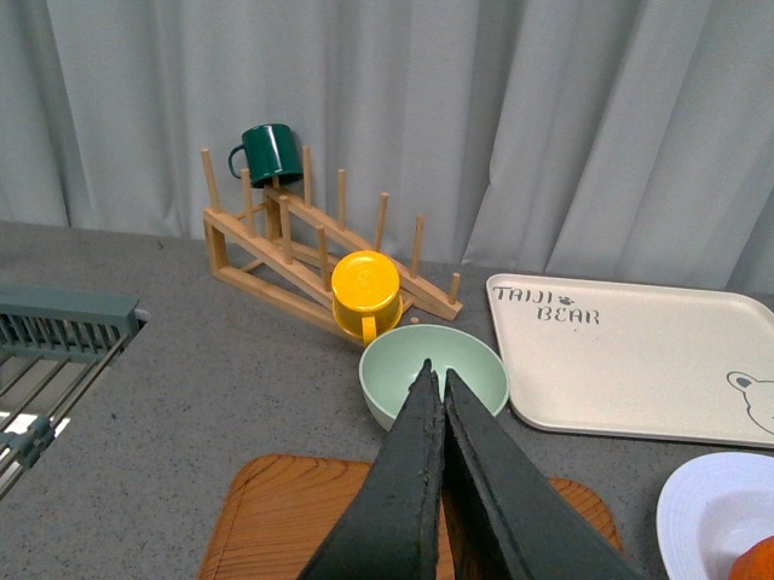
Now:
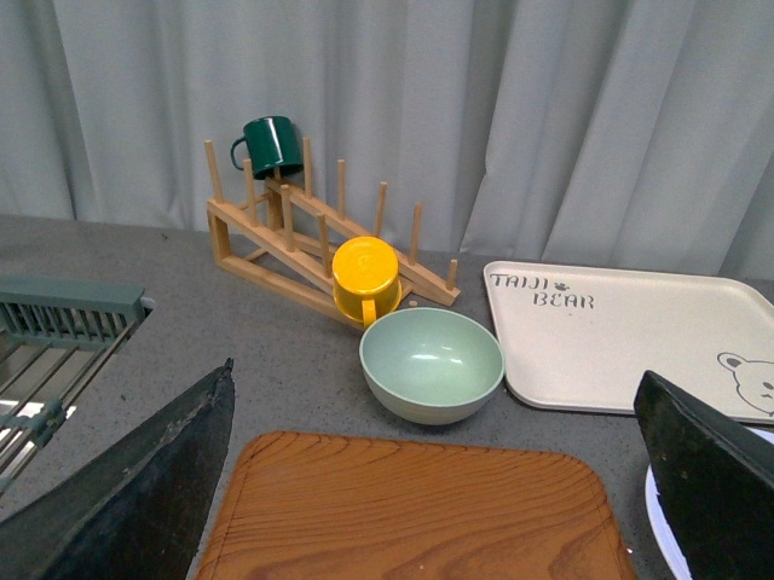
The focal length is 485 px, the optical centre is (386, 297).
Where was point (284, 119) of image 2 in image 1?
[284, 126]
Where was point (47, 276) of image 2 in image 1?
[39, 285]
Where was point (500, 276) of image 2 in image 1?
[503, 289]
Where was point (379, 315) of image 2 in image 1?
[379, 332]
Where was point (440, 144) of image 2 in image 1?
[443, 154]
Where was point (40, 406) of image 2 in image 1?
[28, 423]
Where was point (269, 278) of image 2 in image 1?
[266, 290]
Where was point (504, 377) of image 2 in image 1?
[509, 398]
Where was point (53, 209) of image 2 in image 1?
[47, 215]
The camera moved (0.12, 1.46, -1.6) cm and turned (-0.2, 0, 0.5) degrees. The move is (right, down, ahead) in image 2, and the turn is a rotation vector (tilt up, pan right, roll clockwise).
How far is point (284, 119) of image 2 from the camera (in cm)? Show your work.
Match in image 1: (284, 126)
Lens distortion: small
Corrected for the turn = (284, 126) rotated by (0.2, 0, -0.5) degrees = (282, 125)
Shift in y = 125 - 119 = 6 px, too small to triangulate
Depth by eye: about 65.1 cm
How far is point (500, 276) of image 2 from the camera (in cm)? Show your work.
Match in image 1: (503, 289)
Lens distortion: small
Corrected for the turn = (503, 289) rotated by (0.2, 0, -0.5) degrees = (503, 286)
Shift in y = 286 - 276 = 10 px
Pixels from centre = 286 - 297 = -11 px
Depth = (focal length * move down - pixels from centre * move ahead) / shift = (485 * 1.46 - (-11) * (-1.6)) / 10 = (708.1 - 17.6) / 10 = 690.5 / 10 = 69.0 cm
